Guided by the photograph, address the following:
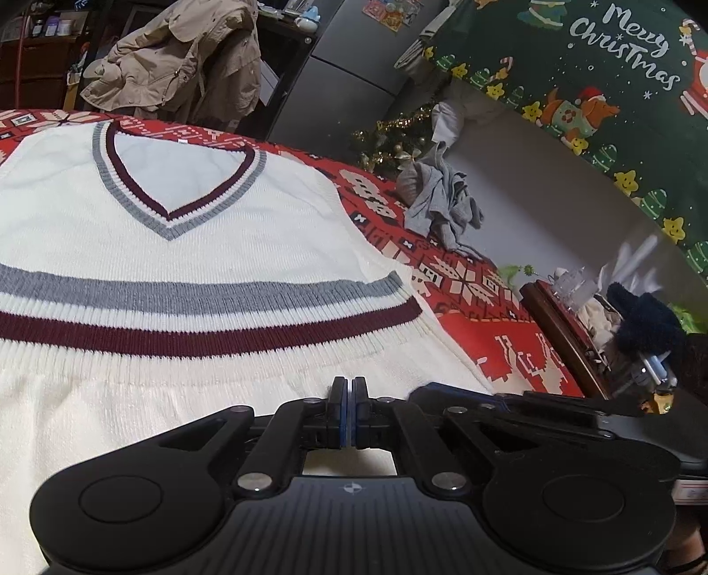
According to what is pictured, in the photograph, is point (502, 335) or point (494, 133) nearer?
point (502, 335)

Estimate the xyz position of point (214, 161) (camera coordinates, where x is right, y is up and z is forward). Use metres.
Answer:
(-0.142, 0.150, 0.291)

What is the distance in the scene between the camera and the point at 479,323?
1.111 ft

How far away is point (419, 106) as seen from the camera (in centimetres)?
130.4

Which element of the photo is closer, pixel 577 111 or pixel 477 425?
pixel 477 425

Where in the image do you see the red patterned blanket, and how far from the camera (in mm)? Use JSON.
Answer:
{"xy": [469, 288], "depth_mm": 392}

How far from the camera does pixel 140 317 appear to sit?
0.139 meters

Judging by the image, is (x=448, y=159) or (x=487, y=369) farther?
(x=448, y=159)

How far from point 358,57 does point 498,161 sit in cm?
81.0

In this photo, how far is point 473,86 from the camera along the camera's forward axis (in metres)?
0.940

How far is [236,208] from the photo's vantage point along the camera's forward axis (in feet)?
0.824

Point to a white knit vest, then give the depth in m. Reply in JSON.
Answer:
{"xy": [221, 248], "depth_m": 0.209}

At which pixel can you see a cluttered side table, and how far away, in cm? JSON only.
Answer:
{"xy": [575, 310], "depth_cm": 59.6}

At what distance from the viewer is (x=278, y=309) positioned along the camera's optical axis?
191mm

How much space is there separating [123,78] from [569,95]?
1264 mm

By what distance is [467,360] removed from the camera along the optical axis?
0.242 m

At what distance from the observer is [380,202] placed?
0.449 metres

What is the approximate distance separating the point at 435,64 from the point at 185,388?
1.414m

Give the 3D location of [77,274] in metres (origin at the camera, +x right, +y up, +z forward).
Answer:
(-0.150, 0.018, 0.131)

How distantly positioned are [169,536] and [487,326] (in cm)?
35.5
